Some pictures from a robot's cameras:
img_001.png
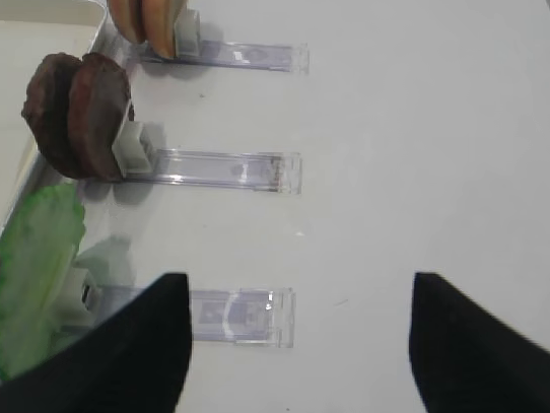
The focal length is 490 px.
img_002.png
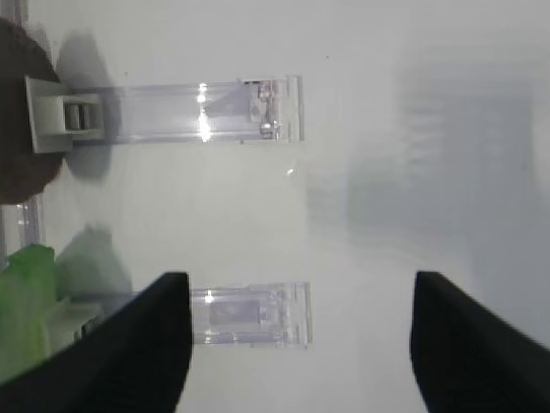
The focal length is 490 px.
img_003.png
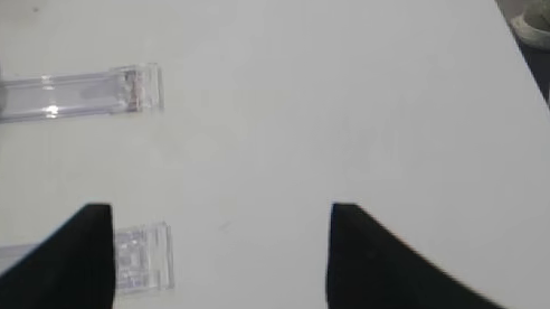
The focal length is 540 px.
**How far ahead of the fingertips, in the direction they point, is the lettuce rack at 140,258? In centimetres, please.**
Around 17.1 cm

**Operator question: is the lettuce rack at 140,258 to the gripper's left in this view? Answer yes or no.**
Yes

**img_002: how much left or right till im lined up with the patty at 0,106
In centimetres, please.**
Left 14.0 cm

